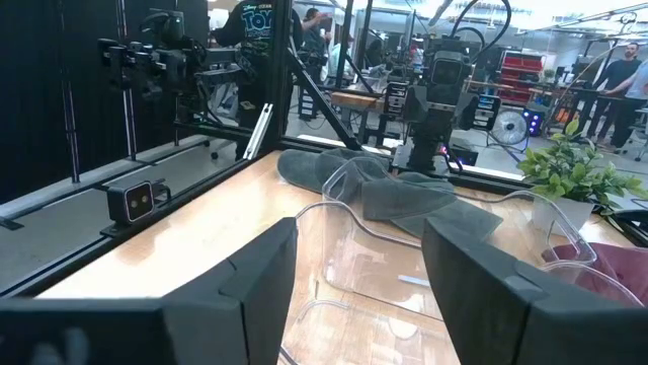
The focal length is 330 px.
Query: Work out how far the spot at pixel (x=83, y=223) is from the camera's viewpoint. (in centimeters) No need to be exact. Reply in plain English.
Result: From the viewpoint of this photo, the spot at pixel (x=83, y=223) is 214 centimeters away.
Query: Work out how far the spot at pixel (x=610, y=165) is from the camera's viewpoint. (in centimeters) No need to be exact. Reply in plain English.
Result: From the viewpoint of this photo, the spot at pixel (x=610, y=165) is 52 centimeters away.
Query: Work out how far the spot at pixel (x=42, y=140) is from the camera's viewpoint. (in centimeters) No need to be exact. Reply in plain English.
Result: From the viewpoint of this photo, the spot at pixel (x=42, y=140) is 244 centimeters away.
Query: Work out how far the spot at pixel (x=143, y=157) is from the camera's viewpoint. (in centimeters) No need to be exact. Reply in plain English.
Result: From the viewpoint of this photo, the spot at pixel (x=143, y=157) is 343 centimeters away.
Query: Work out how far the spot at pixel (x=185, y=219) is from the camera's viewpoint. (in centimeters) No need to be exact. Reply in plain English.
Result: From the viewpoint of this photo, the spot at pixel (x=185, y=219) is 46 centimeters away.
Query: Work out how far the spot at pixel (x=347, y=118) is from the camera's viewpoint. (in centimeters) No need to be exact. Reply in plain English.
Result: From the viewpoint of this photo, the spot at pixel (x=347, y=118) is 236 centimeters away.
